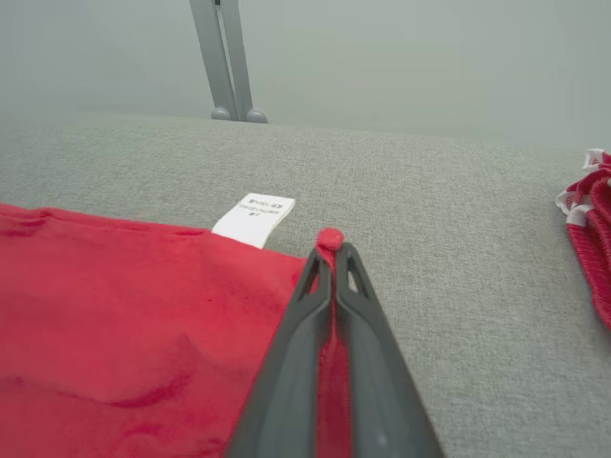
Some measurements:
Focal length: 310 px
depth from camera for the point at (x=315, y=46)
(A) 76.8 centimeters
(B) 113.2 centimeters
(C) 52.2 centimeters
(C) 52.2 centimeters

Which is closer to the camera if you compare the point at (x=431, y=395) and the point at (x=23, y=152)?
(A) the point at (x=23, y=152)
(B) the point at (x=431, y=395)
(B) the point at (x=431, y=395)

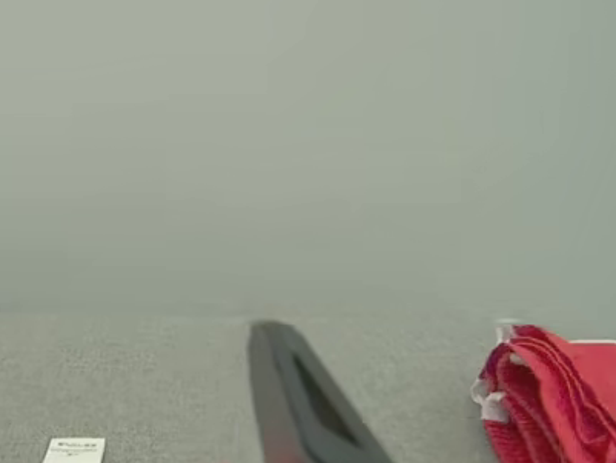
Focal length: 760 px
depth from camera for the point at (x=558, y=159)
(A) 159.9 centimeters
(B) 81.7 centimeters
(C) 313.0 centimeters
(B) 81.7 centimeters

Which is closer to the camera if you compare the point at (x=417, y=366) and the point at (x=596, y=128)?
(A) the point at (x=596, y=128)
(B) the point at (x=417, y=366)
(B) the point at (x=417, y=366)

